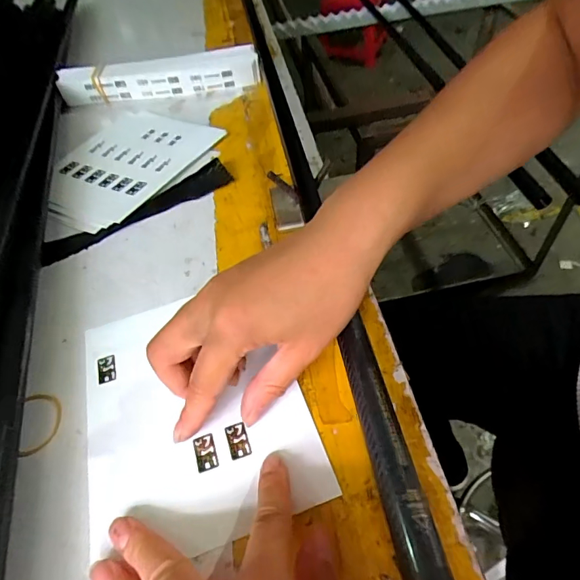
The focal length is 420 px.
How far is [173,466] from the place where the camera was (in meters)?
0.237

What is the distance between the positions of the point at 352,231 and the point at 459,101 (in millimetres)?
124

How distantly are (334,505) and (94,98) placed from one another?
0.533 m

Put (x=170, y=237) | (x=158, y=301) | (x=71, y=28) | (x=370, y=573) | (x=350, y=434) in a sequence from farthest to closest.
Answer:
(x=71, y=28)
(x=170, y=237)
(x=158, y=301)
(x=350, y=434)
(x=370, y=573)

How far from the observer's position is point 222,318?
8.05 inches

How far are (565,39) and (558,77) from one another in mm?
21

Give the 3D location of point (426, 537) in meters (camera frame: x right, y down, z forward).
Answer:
(0.055, 0.100, 0.172)

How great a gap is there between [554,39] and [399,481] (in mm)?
265

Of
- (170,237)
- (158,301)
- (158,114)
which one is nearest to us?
(158,301)

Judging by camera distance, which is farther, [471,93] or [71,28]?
[71,28]

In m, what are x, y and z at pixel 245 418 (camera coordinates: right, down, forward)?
(-0.025, 0.072, 0.239)

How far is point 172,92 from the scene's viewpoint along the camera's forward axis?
0.515 m

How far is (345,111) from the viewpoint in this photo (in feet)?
2.539

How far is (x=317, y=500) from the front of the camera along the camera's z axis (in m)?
0.219

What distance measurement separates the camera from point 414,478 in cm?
18.8

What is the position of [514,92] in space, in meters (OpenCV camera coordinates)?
(0.134, -0.118, 0.253)

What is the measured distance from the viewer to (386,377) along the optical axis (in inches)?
10.22

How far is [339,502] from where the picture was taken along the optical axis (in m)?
0.218

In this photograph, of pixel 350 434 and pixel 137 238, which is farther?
pixel 137 238

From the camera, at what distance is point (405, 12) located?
1.042m

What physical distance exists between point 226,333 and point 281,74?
436mm

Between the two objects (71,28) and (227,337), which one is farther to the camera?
(71,28)

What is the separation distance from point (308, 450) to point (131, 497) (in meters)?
0.099
